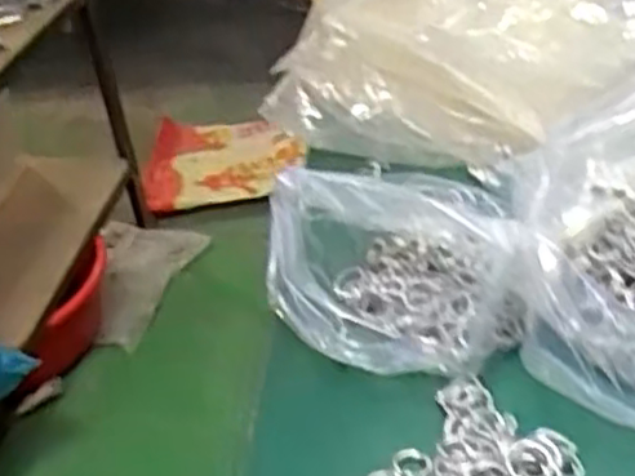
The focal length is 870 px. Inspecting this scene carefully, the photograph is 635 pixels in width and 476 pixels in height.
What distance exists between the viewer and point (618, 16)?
0.80 m

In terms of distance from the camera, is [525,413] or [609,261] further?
[609,261]

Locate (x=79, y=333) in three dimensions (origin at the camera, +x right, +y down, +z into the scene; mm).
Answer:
(-408, 164, 1485)

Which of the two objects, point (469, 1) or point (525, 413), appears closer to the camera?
point (525, 413)

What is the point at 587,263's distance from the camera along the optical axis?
20.88 inches

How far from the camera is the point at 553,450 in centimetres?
42.8

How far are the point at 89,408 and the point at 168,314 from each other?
24.8cm

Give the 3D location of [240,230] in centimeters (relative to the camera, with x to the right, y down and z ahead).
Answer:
(-16.1, -1.6, 182.2)

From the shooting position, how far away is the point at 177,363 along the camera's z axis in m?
1.54

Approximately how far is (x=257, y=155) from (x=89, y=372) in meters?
0.69

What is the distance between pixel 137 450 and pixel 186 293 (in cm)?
36.2

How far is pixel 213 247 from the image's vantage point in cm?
180.3

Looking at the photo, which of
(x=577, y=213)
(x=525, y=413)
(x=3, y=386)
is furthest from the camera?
(x=3, y=386)

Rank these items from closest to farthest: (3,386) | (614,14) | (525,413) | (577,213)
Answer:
(525,413) → (577,213) → (614,14) → (3,386)

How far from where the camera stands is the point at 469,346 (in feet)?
1.61

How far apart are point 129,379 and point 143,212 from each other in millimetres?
470

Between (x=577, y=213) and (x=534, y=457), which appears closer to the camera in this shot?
(x=534, y=457)

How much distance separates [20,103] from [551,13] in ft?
5.49

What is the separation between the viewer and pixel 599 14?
814 millimetres

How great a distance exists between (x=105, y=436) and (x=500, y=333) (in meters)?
1.05

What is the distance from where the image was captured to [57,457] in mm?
1373

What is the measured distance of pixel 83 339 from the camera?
149.8 cm

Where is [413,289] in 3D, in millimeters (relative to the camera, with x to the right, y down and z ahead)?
(58, 31, 526)
